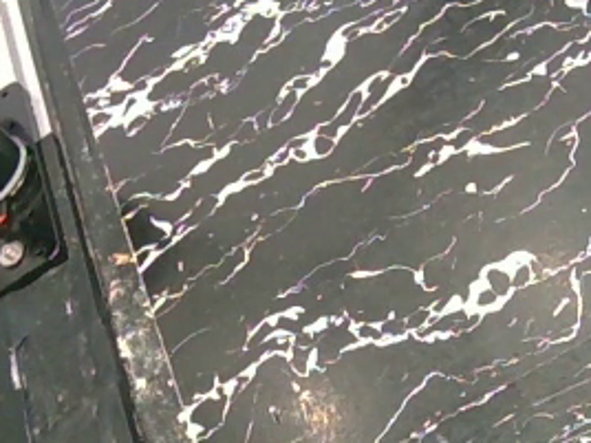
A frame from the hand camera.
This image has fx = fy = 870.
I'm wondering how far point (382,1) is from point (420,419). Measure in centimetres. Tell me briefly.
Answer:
In the real scene, point (420,419) and point (382,1) are separated by 29.5 centimeters, point to point.
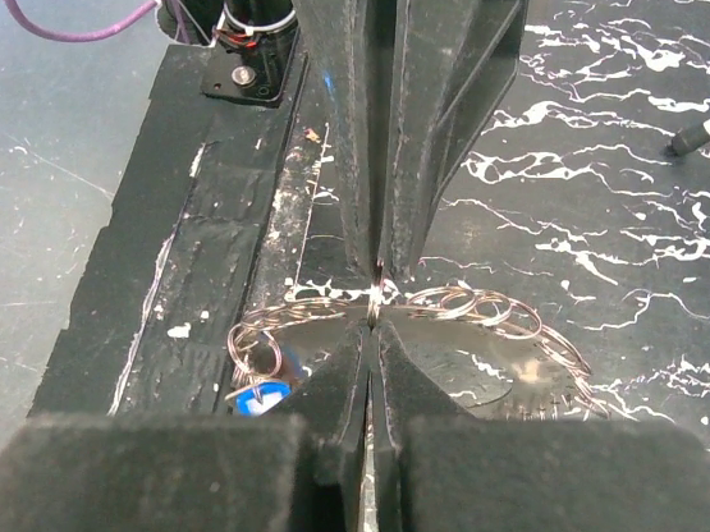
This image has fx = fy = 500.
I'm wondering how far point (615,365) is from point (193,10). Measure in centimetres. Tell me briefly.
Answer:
In the real scene, point (193,10) and point (615,365) are separated by 48.2 centimeters, point to point.
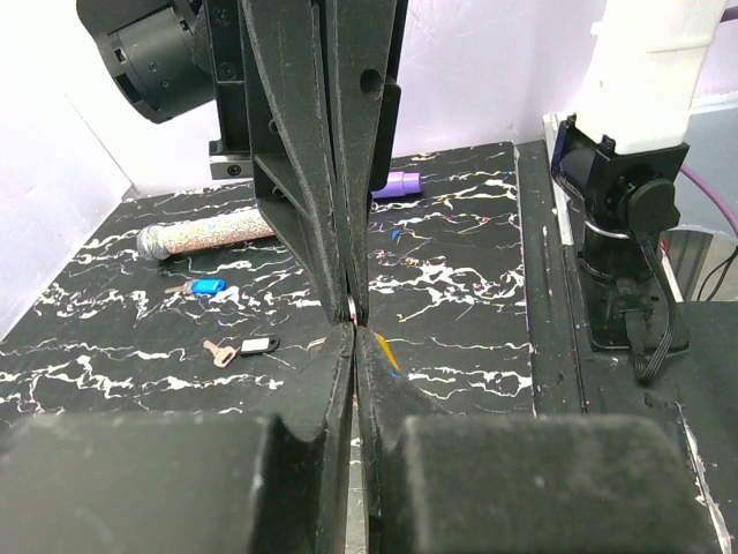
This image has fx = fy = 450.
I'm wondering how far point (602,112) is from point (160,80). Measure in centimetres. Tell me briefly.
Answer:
In the real scene, point (160,80) and point (602,112) are separated by 28.4 centimeters, point to point.
